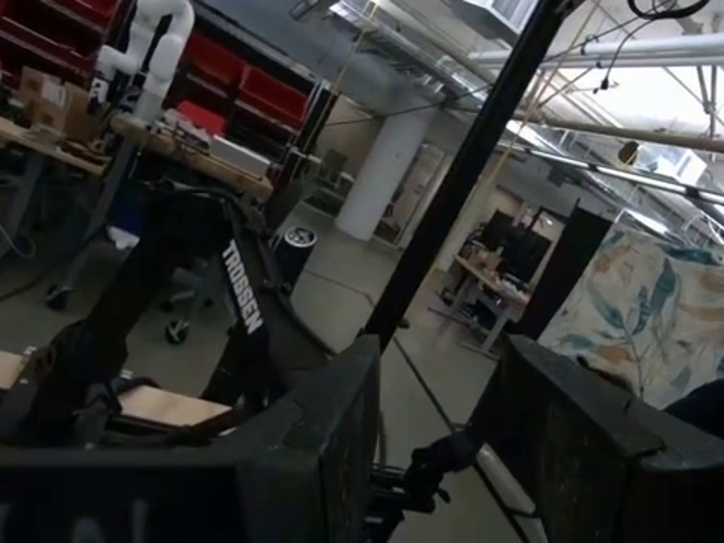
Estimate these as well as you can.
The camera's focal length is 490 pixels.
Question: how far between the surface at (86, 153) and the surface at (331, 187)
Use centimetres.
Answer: approx 311 centimetres

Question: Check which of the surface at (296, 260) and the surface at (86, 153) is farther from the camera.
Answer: It's the surface at (86, 153).

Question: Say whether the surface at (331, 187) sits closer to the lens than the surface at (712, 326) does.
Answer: Nope.

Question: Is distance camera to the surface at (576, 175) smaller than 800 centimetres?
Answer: Yep.

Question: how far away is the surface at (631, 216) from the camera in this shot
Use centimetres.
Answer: Depth: 500 centimetres.

